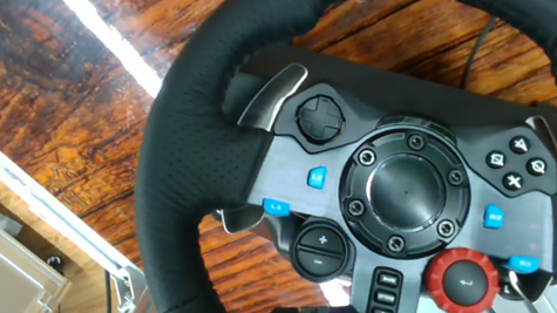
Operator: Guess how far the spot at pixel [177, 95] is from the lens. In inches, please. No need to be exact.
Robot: 11 inches
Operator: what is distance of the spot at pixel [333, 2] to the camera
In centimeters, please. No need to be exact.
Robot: 29 centimeters
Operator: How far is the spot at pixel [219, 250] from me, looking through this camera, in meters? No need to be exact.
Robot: 0.59 meters
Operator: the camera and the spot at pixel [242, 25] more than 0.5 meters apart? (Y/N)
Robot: N
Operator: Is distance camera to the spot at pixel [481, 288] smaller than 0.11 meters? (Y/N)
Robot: N
